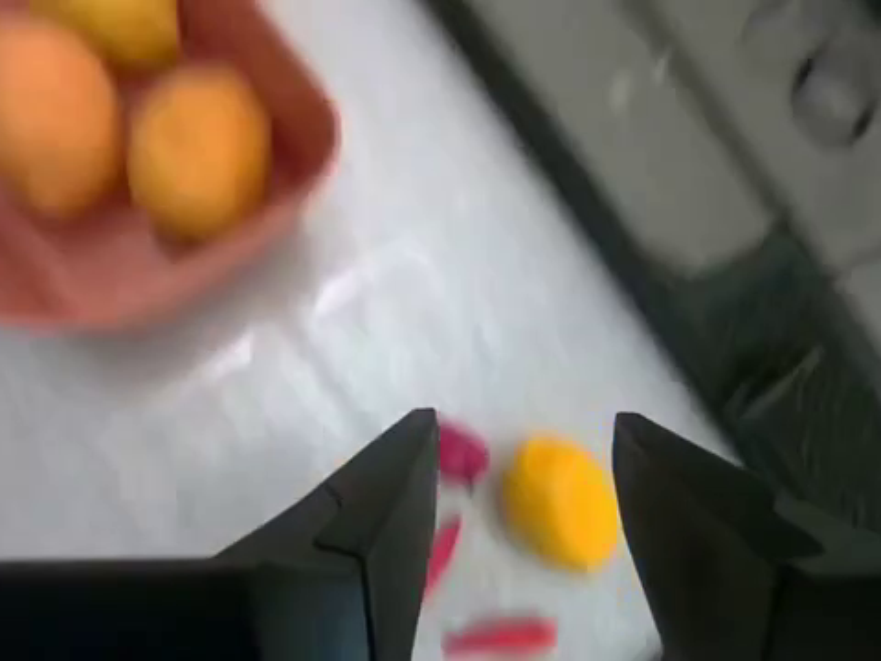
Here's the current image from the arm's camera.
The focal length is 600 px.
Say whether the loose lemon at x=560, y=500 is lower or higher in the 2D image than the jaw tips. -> The loose lemon at x=560, y=500 is lower in the 2D image.
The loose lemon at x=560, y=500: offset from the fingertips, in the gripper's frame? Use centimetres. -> Move the gripper 2.8 cm right, 11.1 cm down and 13.1 cm forward.
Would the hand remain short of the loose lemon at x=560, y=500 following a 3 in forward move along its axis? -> Yep.
